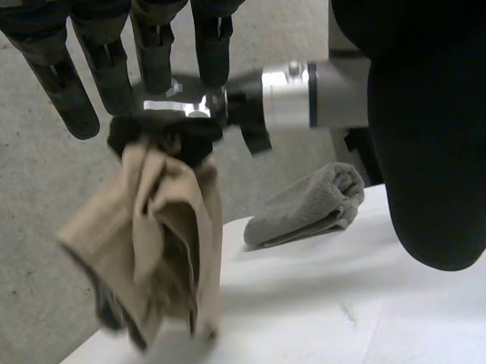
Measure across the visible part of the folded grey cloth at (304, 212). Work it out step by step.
Physical size ≈ 9.8 cm
Opposite edges: (290, 187), (317, 234)
Apparent size = √((317 − 290)² + (234 − 187)²) = 54 px
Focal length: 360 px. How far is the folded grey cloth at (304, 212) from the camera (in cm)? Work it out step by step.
Distance from the camera = focal length × physical size ÷ apparent size = 360 × 9.8 ÷ 54 = 65.3 cm
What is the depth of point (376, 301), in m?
0.402
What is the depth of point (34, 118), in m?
0.694
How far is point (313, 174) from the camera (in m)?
0.629
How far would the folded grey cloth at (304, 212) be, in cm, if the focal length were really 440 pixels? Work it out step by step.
Distance from the camera = focal length × physical size ÷ apparent size = 440 × 9.8 ÷ 54 = 79.9 cm
